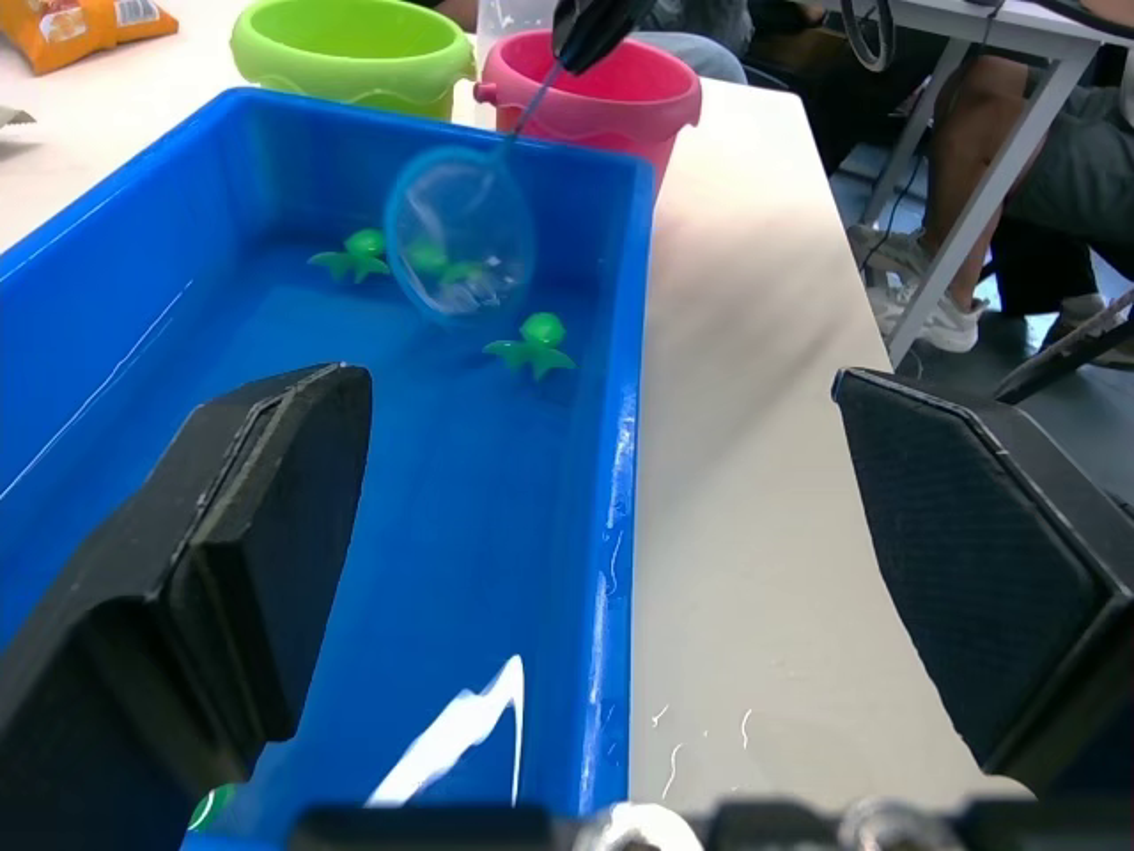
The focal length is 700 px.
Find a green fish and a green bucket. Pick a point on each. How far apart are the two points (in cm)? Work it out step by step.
Green fish: at (541, 332), depth ≈ 29.7 cm
Green bucket: at (372, 71), depth ≈ 31.9 cm
Offset across the image ≈ 14.6 cm
Depth offset = 31.9 − 29.7 = 2.2 cm
Total distance = √(offset across the image² + depth offset²) = √(14.6² + 2.2²) = 14.8 cm
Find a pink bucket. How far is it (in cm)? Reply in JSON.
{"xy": [631, 105], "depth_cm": 32.0}
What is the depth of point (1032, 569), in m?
0.062
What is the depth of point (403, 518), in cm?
23.7
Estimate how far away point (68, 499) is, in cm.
22.5
